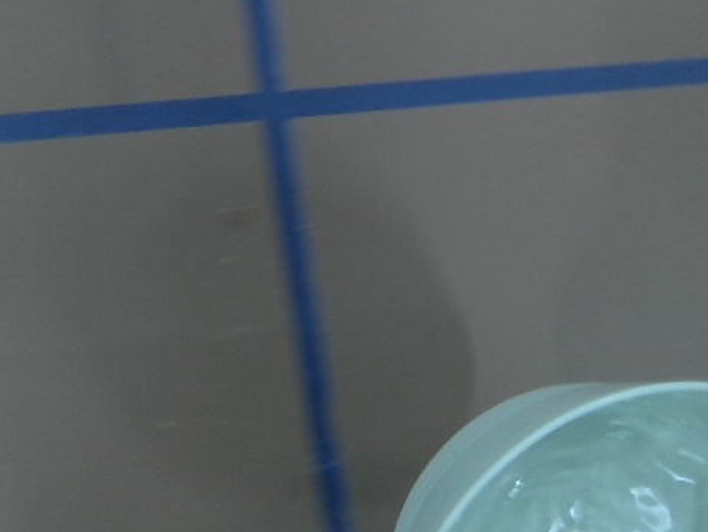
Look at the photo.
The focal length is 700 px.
Depth estimate for the surface at x=139, y=191, please. Report lengths in centimeters. Leave out the unit. 26
camera to the surface at x=610, y=283 distance pls
Report lengths in centimeters. Leave out the unit. 27
Which one is deeper in the image, the surface at x=514, y=272 or the surface at x=458, y=454? surface at x=514, y=272
i need the depth for the surface at x=118, y=416
Report lengths in centimeters. Leave out the unit. 26
